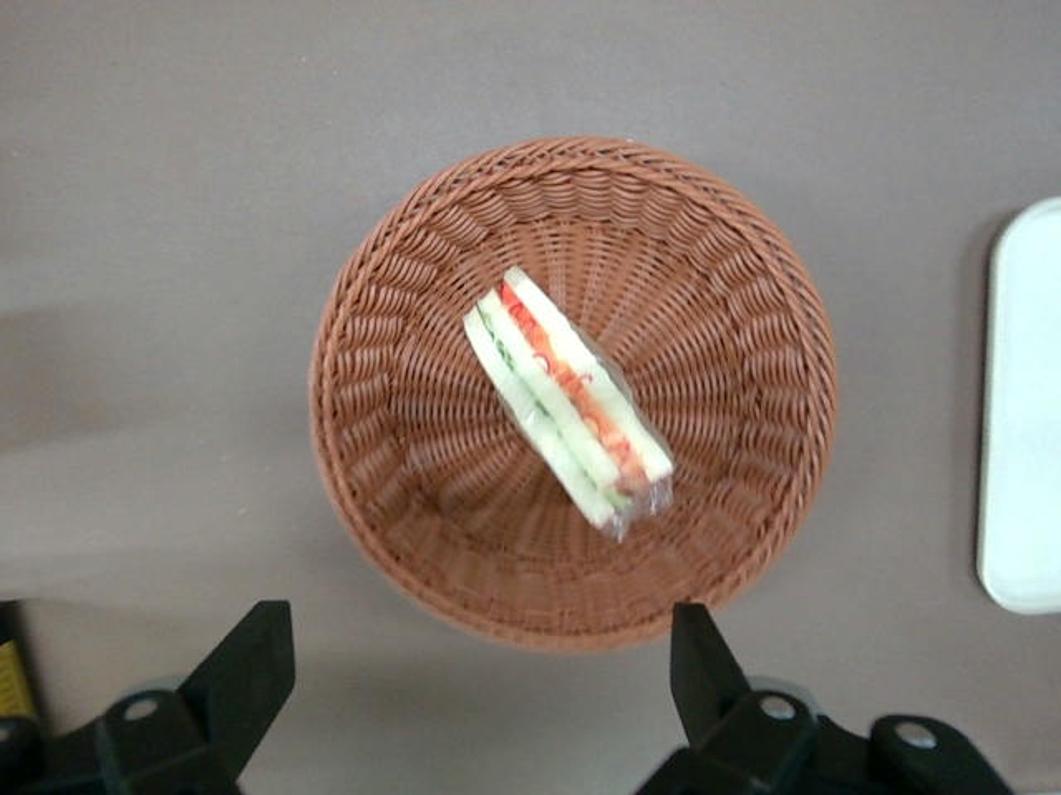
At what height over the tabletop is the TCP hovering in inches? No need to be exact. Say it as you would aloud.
Ten inches

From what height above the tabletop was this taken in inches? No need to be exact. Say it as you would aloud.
Sixteen inches

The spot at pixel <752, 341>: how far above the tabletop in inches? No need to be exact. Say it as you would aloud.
One inch

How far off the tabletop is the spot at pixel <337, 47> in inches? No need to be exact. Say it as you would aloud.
Zero inches

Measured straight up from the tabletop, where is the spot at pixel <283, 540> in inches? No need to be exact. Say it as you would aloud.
Zero inches

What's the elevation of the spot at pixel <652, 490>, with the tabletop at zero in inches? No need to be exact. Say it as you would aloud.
Five inches

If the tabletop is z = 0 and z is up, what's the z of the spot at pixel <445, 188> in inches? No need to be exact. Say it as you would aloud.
Two inches

